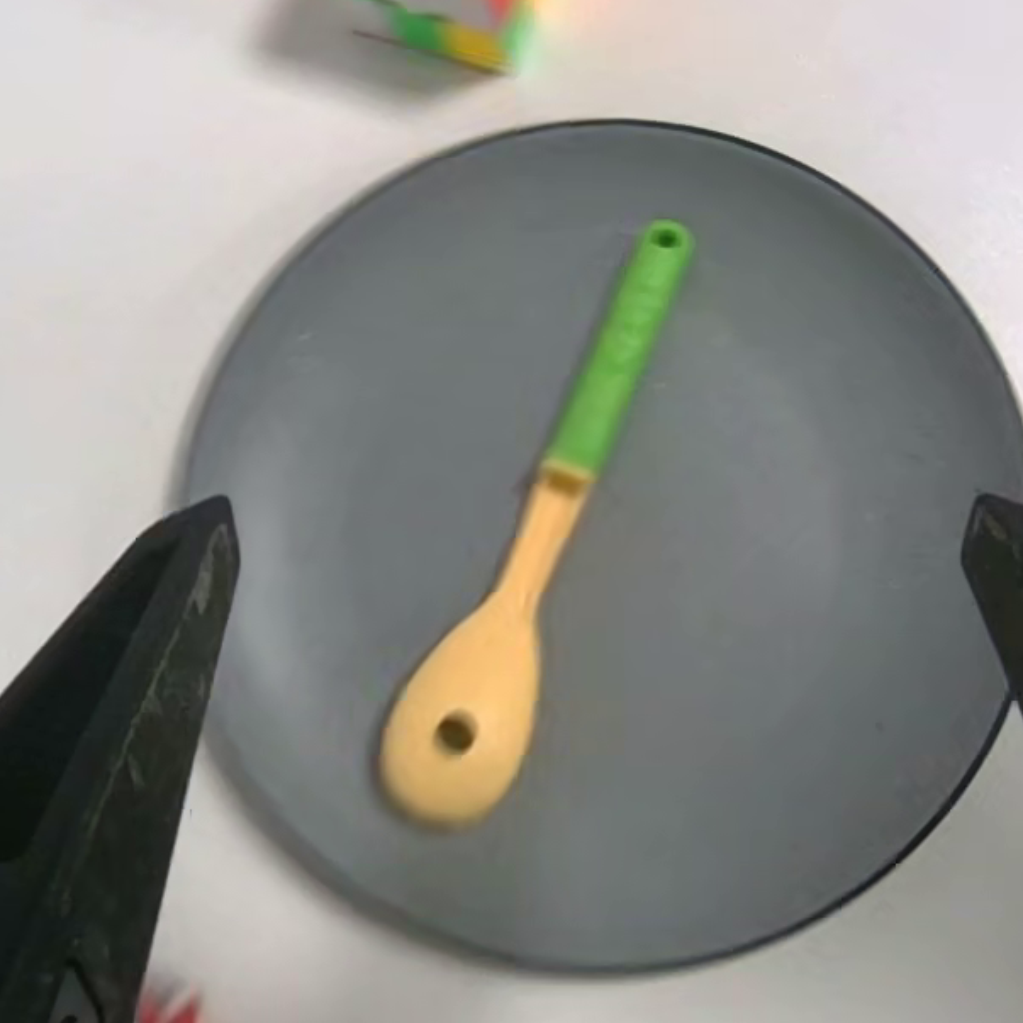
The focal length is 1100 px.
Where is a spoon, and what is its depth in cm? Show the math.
Pixel: (467, 706)
Endpoints: (425, 823), (637, 239)
Size in the image = √((637 - 425)² + (823 - 239)²) = 621 px
Real size ≈ 17.3 cm
Depth = focal length × real size / size in the image = 1100 × 17.3 / 621 = 30.6 cm
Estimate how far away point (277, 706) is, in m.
0.300
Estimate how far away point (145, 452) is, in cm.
33.5
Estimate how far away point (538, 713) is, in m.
0.301
